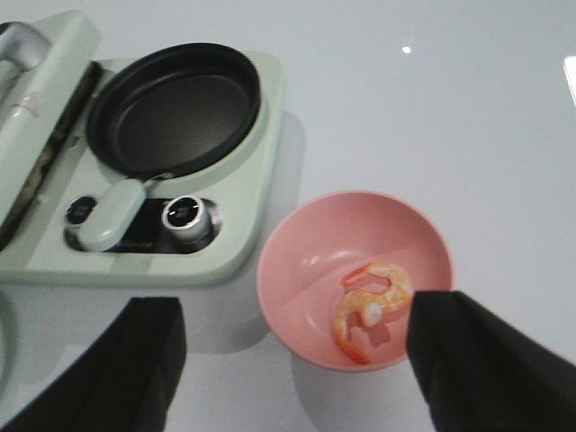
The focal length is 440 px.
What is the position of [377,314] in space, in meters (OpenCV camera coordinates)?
(0.064, 0.076, 0.311)

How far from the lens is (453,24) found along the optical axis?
1.720ft

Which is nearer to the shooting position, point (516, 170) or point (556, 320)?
point (556, 320)

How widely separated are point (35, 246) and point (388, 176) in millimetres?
310

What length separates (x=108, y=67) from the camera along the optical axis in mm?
490

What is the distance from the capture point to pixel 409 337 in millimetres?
104

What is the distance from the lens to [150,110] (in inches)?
17.24

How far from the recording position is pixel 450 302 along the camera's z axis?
0.097 meters

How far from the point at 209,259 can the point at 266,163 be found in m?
0.099

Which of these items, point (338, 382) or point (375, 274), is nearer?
point (338, 382)

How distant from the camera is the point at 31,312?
1.305 feet

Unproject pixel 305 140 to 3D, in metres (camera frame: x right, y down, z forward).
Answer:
(0.021, -0.067, 0.457)

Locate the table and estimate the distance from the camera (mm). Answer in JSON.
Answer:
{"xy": [407, 49], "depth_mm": 512}

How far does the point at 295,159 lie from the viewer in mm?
445

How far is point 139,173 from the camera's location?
1.230 ft

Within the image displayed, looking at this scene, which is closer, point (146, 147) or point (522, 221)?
point (522, 221)

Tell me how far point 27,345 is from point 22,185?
0.447 feet

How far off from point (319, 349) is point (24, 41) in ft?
1.155
